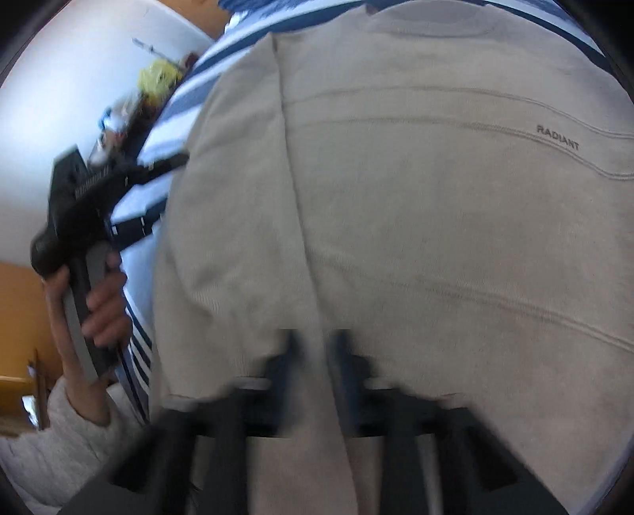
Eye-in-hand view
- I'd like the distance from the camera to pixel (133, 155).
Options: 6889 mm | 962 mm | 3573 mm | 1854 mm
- 962 mm
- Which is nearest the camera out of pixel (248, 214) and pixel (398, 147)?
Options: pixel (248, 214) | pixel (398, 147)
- pixel (398, 147)
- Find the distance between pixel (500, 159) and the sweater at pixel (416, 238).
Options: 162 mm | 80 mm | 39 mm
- 80 mm
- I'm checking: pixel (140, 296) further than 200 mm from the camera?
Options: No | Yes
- Yes
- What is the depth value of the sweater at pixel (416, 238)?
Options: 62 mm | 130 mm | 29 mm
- 130 mm
